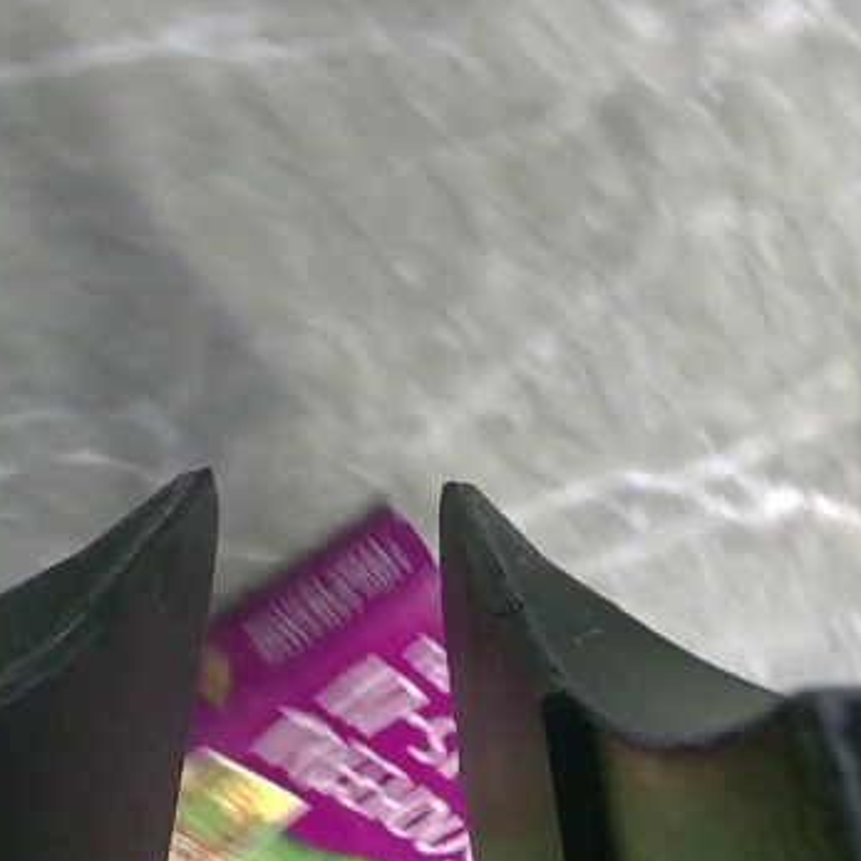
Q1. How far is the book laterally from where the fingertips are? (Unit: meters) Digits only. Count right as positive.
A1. -0.005

